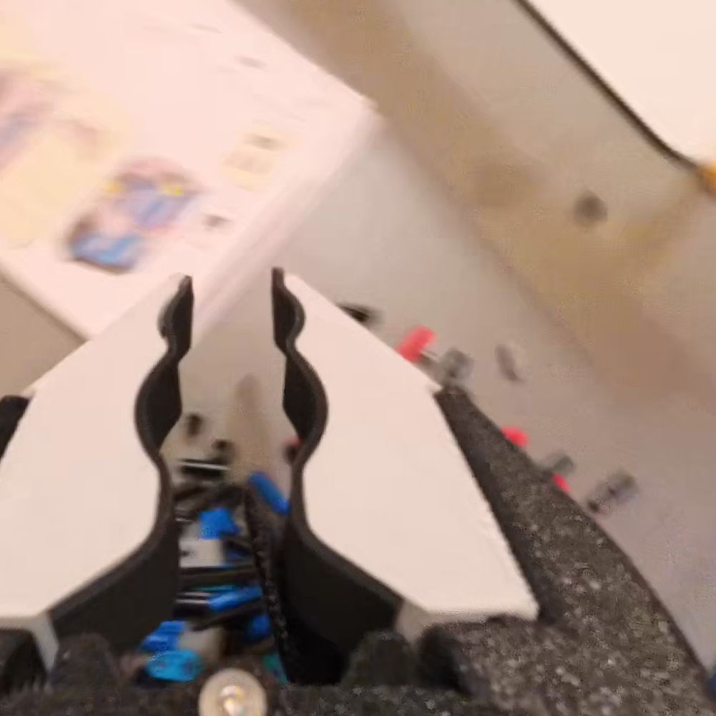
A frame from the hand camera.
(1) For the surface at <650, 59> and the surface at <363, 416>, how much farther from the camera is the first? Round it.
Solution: 15 cm
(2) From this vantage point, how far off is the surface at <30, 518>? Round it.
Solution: 7 cm
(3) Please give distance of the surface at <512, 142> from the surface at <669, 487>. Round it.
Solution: 13 cm
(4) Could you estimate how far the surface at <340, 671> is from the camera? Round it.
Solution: 18 cm
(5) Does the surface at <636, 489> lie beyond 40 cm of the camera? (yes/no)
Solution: No
